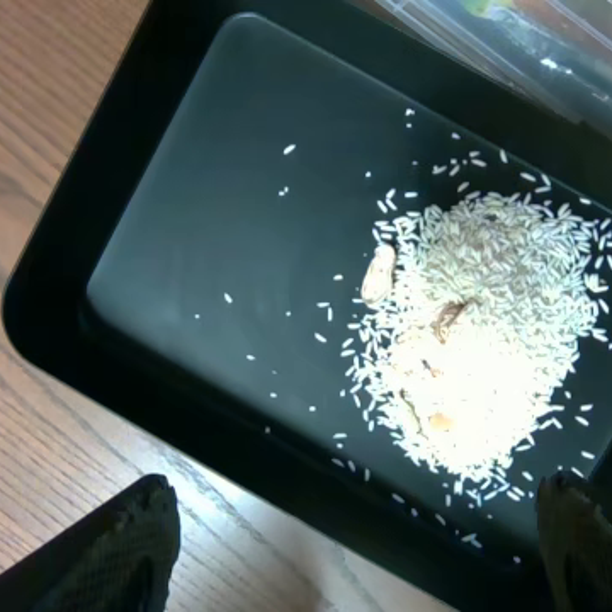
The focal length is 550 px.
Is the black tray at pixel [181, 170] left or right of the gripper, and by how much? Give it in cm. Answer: Should be 7.9 cm to the left.
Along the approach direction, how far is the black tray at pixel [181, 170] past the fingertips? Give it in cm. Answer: 18.6 cm ahead.
